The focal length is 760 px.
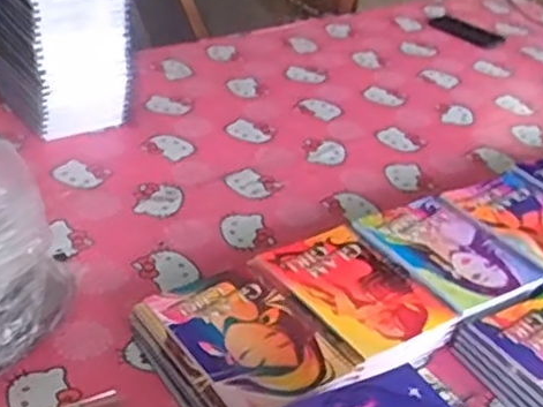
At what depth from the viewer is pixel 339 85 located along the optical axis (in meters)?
1.546

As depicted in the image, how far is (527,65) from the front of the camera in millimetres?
1792

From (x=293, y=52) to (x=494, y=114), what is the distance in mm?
445

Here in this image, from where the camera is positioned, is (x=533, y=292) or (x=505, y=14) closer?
(x=533, y=292)

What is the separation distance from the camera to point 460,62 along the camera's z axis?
5.667ft

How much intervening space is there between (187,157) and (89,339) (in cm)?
45.7

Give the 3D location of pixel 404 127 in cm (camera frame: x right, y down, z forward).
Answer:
(24.1, -13.9, 143.7)

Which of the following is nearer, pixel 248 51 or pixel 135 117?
pixel 135 117

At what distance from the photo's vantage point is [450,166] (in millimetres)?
1316

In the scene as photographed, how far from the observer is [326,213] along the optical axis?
3.789 ft

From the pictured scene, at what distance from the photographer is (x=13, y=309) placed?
76.6 centimetres

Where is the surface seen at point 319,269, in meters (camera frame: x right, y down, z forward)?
(0.059, 0.082, 0.952)

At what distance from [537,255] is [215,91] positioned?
2.192 feet

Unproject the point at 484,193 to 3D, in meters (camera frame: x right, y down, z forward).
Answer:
(0.308, -0.014, 1.147)

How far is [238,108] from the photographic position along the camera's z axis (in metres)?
1.399

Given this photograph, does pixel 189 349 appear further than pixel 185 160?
No

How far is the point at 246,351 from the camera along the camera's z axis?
2.631ft

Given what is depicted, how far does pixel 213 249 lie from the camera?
1.021 m

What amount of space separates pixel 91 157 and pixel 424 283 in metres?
0.549

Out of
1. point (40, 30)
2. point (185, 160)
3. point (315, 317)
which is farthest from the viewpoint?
point (185, 160)

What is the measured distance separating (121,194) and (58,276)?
27.7cm

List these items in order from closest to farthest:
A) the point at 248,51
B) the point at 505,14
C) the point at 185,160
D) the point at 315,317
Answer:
the point at 315,317, the point at 185,160, the point at 248,51, the point at 505,14

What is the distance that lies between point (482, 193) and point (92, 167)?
1.913 ft
